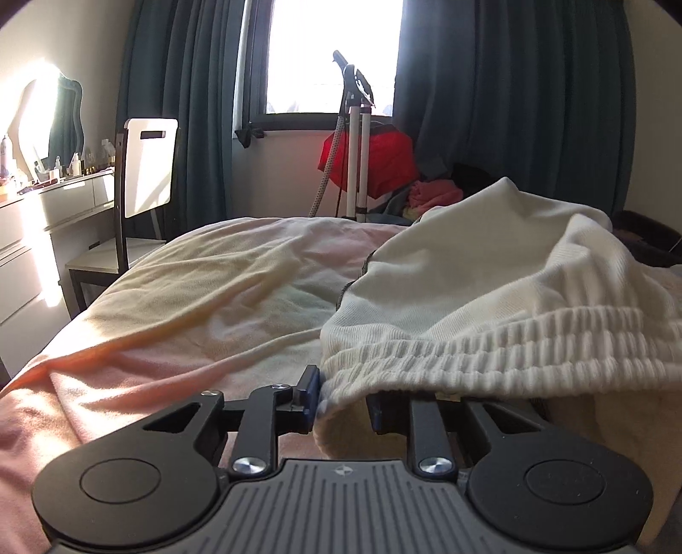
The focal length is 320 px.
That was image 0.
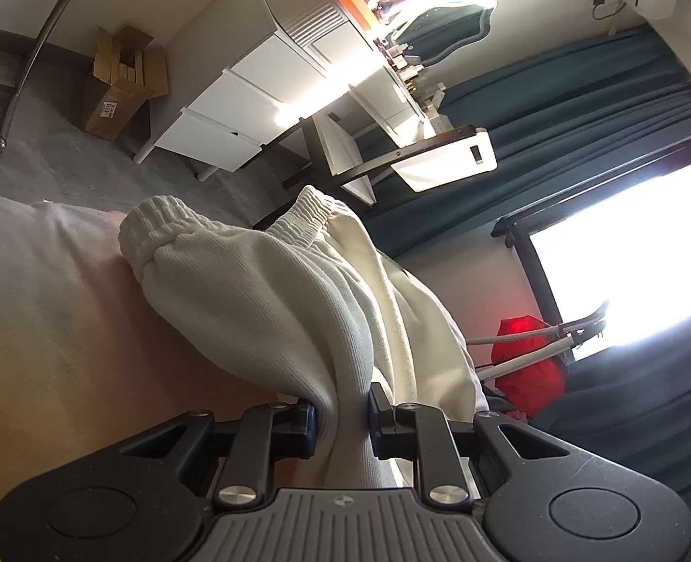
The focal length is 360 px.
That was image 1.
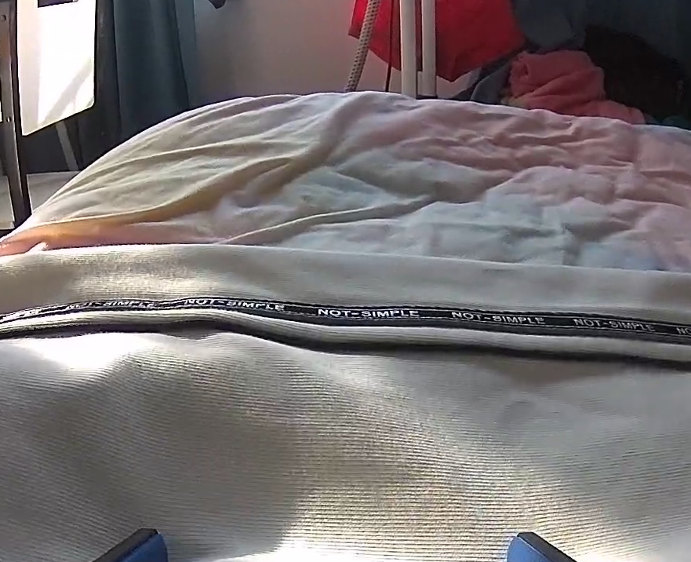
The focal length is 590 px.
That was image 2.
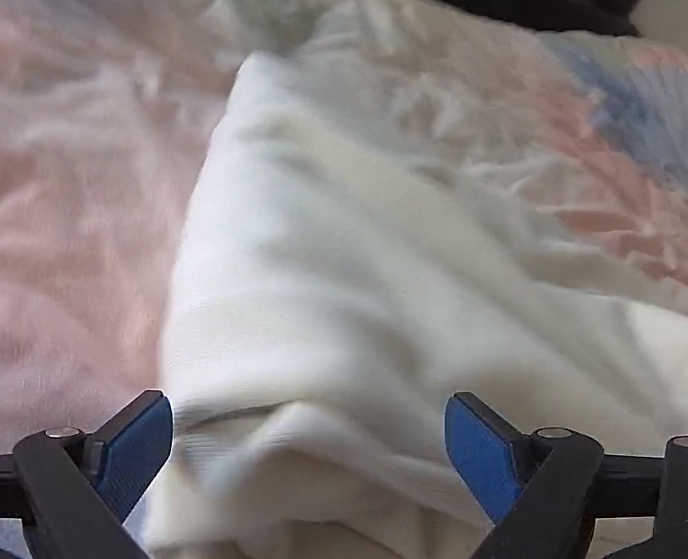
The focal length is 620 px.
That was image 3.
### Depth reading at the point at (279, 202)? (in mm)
228 mm.

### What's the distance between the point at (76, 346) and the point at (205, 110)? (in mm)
175 mm.

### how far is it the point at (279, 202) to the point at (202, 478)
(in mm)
107 mm.

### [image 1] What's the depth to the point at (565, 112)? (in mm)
1481 mm.

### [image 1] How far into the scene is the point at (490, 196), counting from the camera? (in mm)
1635 mm.

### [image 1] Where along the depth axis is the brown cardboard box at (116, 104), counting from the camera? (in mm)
801 mm.

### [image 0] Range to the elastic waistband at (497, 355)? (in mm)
96 mm.

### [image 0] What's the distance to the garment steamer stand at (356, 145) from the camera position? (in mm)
960 mm.

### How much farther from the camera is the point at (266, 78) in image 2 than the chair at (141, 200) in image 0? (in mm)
740 mm.

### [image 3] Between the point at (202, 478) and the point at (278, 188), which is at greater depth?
The point at (278, 188).

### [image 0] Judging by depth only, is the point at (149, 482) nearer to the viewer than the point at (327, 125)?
Yep.

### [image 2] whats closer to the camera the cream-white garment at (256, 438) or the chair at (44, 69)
The cream-white garment.

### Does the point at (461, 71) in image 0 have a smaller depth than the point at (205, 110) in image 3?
Nope.

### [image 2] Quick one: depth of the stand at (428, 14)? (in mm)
1237 mm.

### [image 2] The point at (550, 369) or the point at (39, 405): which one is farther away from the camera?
The point at (550, 369).

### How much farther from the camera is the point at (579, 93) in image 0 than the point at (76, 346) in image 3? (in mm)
909 mm.

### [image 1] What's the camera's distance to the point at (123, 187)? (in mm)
912 mm.

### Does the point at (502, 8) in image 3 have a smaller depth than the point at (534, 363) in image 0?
Nope.

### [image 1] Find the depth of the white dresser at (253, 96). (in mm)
915 mm.

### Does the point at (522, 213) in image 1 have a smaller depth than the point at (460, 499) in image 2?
Nope.

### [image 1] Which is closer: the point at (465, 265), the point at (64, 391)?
The point at (64, 391).

